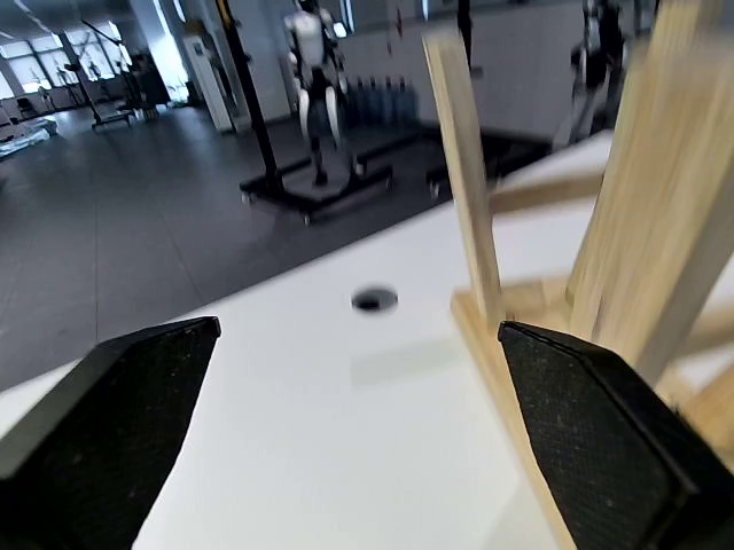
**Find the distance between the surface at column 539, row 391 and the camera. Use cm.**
~8 cm.

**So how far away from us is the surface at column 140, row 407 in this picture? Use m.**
~0.07 m.

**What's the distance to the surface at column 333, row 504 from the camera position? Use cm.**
~24 cm.

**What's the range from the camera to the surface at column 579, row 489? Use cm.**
~6 cm.

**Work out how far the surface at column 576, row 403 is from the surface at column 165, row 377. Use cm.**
~8 cm.

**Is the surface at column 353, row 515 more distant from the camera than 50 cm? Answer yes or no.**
No.

